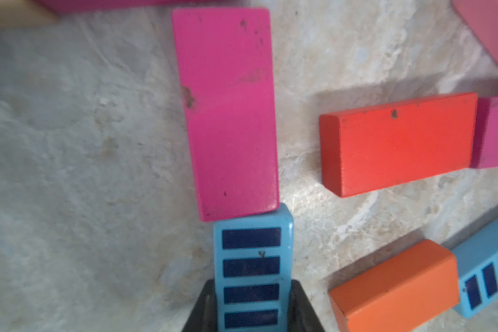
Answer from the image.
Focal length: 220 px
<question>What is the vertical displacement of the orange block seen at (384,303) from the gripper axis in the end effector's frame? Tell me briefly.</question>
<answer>Estimate: 0.011 metres down.</answer>
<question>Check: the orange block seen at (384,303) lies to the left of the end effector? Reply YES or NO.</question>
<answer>NO</answer>
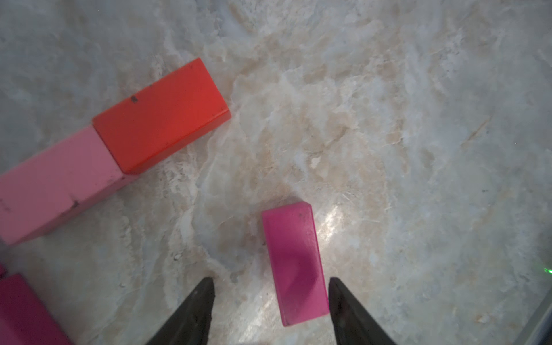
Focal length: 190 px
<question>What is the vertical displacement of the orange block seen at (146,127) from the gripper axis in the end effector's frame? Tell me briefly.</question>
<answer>Estimate: 0.064 metres up.</answer>
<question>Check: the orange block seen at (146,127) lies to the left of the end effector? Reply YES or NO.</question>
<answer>YES</answer>
